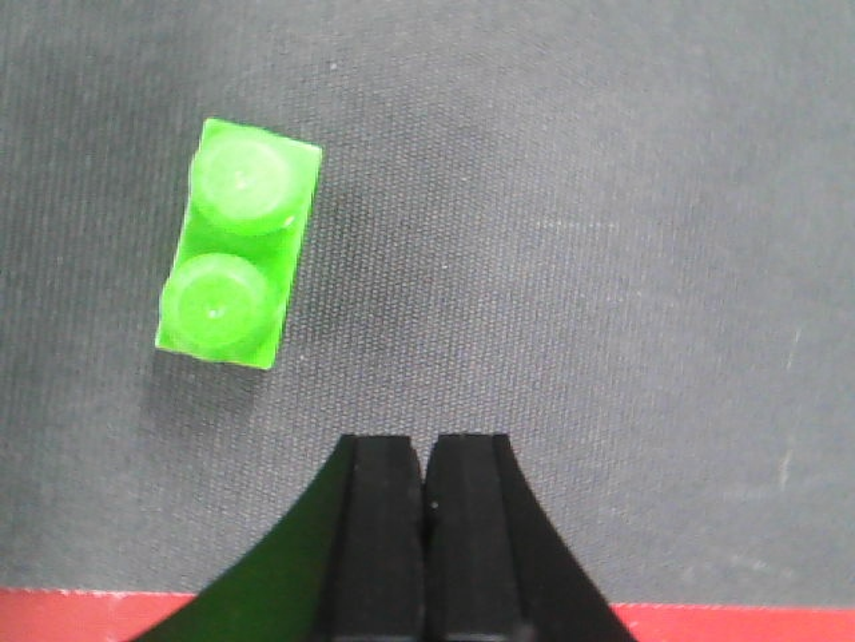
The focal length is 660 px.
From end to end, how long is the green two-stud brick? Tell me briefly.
Around 6.1 cm, longest side.
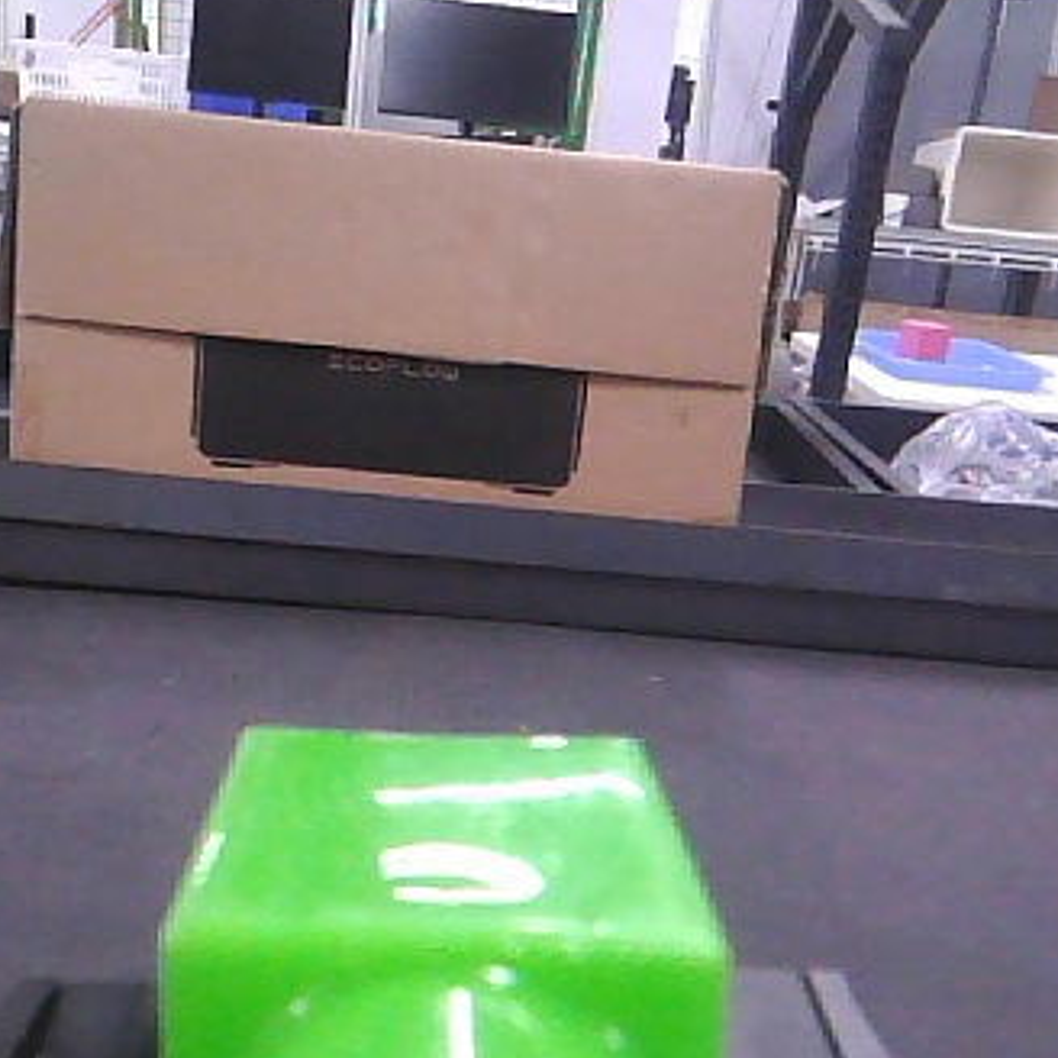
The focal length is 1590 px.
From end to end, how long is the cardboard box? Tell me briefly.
Around 44.7 cm, longest side.
